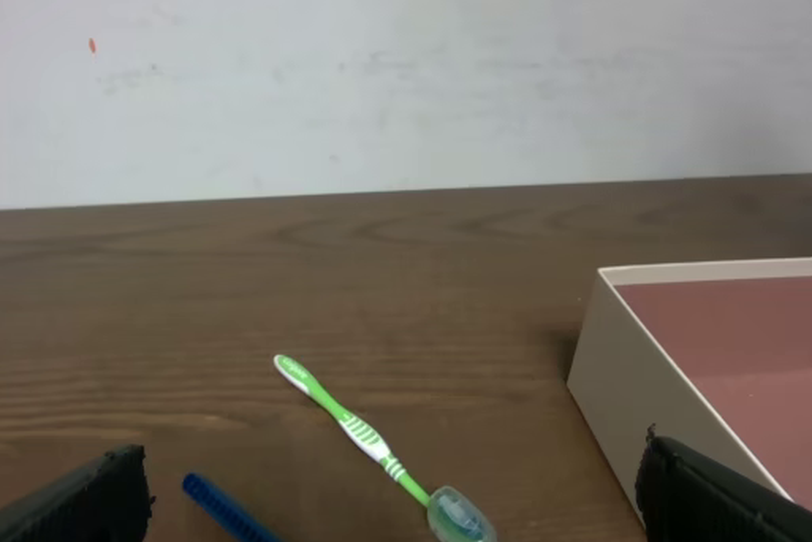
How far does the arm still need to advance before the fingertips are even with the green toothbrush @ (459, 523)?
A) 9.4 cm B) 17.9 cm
A
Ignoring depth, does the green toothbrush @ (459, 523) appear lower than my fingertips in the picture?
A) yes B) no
A
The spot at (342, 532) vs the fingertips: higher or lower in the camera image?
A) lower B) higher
A
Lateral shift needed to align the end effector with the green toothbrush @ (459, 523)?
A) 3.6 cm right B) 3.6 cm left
A
